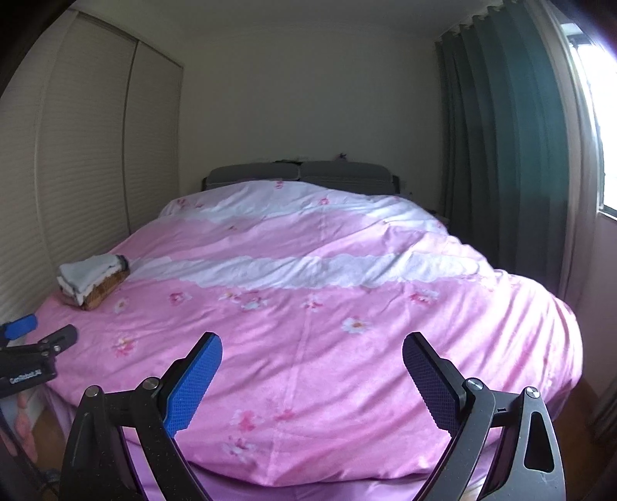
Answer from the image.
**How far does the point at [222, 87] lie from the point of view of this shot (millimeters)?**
1890 millimeters

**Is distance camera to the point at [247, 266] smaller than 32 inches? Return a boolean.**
true

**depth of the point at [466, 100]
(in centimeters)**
144.4 centimeters

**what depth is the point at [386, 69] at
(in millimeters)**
1833 millimeters

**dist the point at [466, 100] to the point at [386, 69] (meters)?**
0.946 meters

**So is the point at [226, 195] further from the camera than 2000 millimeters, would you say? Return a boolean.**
false

